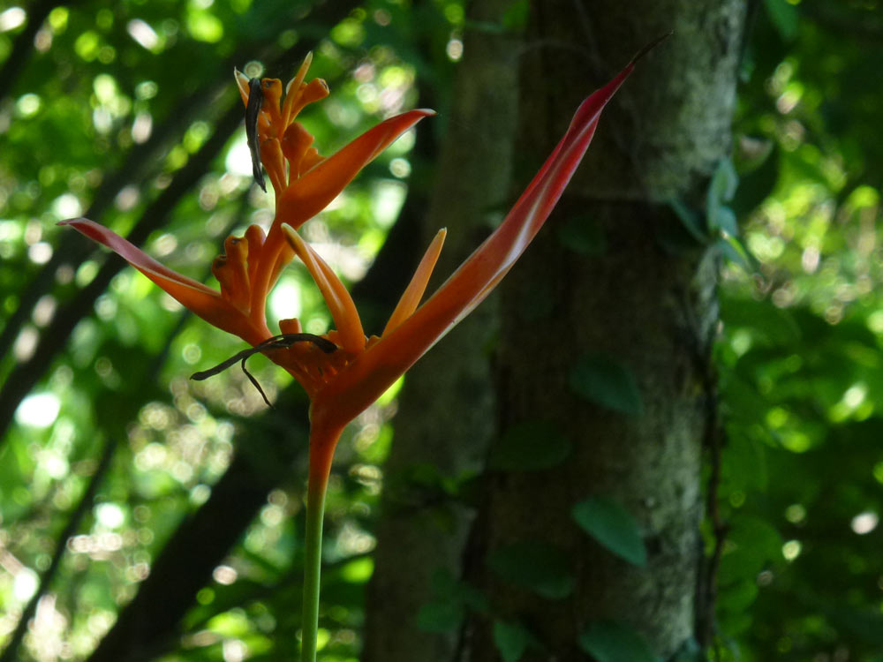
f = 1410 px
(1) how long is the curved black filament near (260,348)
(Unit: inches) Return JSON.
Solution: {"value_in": 1.5}
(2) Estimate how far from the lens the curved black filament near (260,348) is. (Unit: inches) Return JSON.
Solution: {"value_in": 14.5}
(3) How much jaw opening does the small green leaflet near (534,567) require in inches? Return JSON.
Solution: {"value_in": 1.0}
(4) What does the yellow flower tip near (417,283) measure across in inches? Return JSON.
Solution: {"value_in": 0.2}
